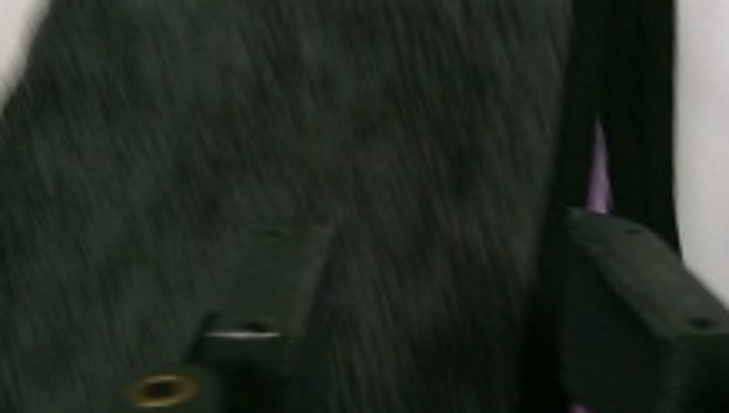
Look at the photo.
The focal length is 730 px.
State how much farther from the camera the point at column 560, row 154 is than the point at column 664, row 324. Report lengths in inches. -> 2.8 inches.
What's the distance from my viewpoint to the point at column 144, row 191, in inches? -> 6.2 inches.
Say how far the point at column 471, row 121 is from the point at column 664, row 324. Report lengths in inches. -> 3.5 inches.
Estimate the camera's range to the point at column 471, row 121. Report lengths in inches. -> 6.0 inches.
